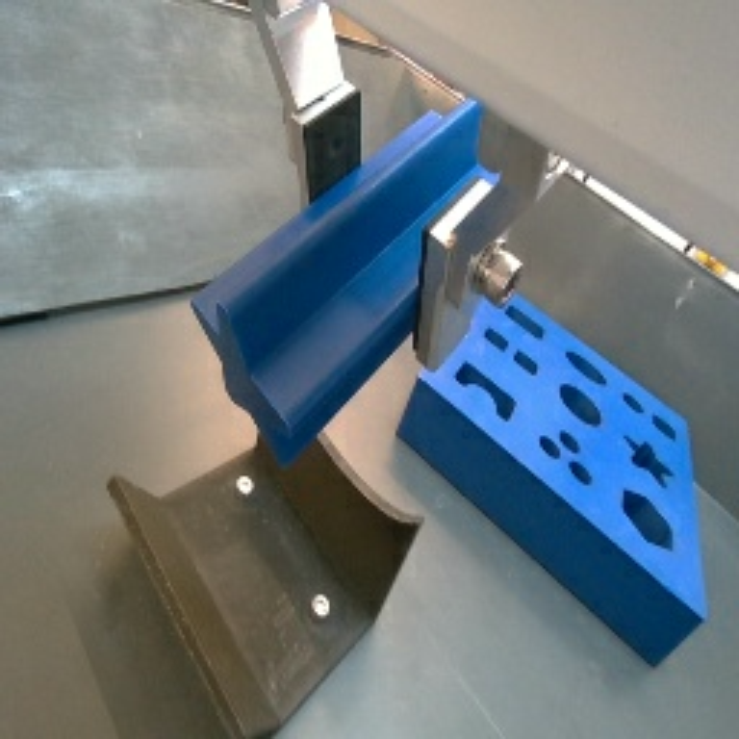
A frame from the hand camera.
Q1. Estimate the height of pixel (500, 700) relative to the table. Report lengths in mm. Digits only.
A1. 0

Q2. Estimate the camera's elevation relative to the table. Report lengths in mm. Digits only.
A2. 239

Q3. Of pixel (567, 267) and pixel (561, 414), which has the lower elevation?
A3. pixel (561, 414)

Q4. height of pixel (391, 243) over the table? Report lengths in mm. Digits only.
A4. 181

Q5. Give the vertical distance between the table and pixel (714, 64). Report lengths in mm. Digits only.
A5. 243

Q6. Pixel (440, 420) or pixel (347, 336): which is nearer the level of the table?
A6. pixel (440, 420)

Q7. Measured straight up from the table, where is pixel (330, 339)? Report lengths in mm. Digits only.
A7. 169

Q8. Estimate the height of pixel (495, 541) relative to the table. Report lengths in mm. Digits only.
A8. 0

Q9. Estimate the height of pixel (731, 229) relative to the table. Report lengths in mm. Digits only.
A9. 232

